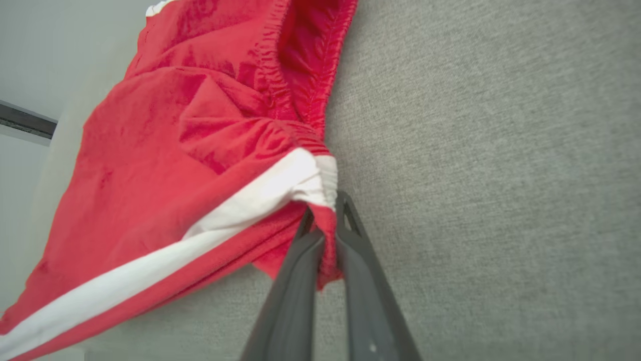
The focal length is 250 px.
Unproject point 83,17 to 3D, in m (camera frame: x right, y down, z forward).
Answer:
(-0.659, -0.452, 0.652)

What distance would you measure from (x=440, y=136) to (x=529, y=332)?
8.4cm

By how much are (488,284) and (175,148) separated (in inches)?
7.65

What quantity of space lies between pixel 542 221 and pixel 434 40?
0.313 ft

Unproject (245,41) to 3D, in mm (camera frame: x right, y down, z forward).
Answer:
(-47, -88, 158)

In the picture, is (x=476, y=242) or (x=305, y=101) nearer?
(x=476, y=242)

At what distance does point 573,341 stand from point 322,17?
0.184 meters

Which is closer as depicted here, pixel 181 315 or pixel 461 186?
pixel 461 186

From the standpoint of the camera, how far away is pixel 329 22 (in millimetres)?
141

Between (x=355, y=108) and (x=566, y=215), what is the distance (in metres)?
0.100

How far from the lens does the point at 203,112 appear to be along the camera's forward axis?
0.477 ft

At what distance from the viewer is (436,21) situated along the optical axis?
0.407ft

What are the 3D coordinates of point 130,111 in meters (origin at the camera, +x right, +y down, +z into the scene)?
(-0.143, -0.052, 0.184)

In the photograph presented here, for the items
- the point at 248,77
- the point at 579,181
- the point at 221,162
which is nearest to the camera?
the point at 579,181

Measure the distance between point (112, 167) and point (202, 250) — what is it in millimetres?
141

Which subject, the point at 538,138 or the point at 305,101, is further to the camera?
the point at 305,101

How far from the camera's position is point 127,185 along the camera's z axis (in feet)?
0.607

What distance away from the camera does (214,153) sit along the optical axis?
133 mm

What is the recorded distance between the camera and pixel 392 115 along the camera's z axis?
125 mm

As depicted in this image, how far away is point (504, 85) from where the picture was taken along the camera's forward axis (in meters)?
0.105

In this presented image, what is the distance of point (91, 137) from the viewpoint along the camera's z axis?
20.0 centimetres

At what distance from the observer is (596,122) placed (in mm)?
89

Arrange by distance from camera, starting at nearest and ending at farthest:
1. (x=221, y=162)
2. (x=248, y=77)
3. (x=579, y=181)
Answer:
(x=579, y=181)
(x=221, y=162)
(x=248, y=77)
